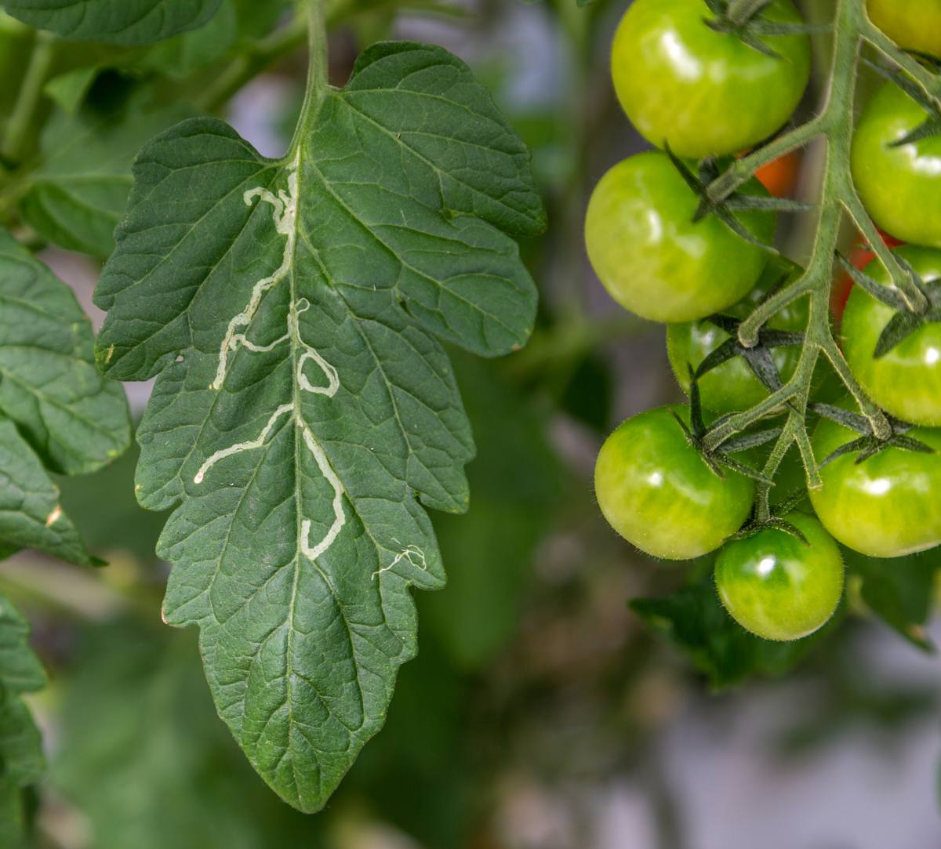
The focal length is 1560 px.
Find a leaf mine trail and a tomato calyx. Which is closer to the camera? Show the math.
Leaf mine trail: pixel (292, 337), depth ≈ 28.5 cm
Tomato calyx: pixel (729, 201), depth ≈ 24.9 cm
Compare the depths: 24.9 < 28.5
Closer to the camera: tomato calyx
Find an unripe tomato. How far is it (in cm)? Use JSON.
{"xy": [668, 244], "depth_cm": 24.8}
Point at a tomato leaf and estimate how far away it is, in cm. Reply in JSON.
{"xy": [316, 382], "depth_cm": 28.4}
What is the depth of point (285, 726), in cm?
27.6
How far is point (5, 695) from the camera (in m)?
0.325
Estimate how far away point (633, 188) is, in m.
0.252
